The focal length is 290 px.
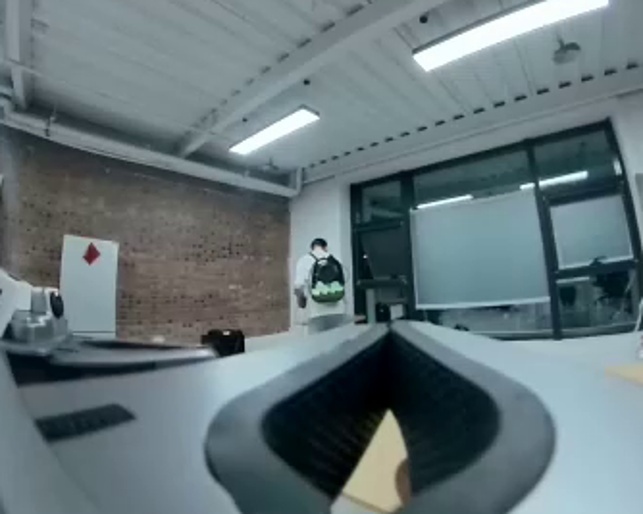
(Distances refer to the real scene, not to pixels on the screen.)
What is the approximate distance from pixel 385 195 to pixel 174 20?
318.4cm

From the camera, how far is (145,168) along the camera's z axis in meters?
3.276

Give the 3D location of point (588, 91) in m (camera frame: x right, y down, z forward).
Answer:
(2.453, -1.425, 1.653)

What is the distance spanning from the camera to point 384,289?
4.012 meters

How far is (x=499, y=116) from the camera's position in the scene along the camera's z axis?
233.2cm

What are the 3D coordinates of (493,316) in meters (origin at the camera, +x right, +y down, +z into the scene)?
(1.854, 0.753, 2.923)

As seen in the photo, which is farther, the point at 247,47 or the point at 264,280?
the point at 264,280

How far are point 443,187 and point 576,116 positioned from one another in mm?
1761

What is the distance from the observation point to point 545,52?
1.445 meters

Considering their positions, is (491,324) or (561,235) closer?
(561,235)

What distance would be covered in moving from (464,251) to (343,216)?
1.745 m

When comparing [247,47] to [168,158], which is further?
[168,158]

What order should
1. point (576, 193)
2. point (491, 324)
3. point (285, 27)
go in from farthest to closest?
1. point (491, 324)
2. point (576, 193)
3. point (285, 27)

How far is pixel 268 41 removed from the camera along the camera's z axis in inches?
67.67

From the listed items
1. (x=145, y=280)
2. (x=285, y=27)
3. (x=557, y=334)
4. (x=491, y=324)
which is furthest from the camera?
(x=145, y=280)

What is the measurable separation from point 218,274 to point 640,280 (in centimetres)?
476.6

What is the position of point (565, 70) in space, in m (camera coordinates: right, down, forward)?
(2.113, -1.558, 1.595)

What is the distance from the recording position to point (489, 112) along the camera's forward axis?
239.7 cm

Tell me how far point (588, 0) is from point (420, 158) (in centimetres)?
259.8

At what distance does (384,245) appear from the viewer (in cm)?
392.8

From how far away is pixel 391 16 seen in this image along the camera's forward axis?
1197 mm

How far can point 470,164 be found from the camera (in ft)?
9.899

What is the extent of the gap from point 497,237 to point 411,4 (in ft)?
8.401
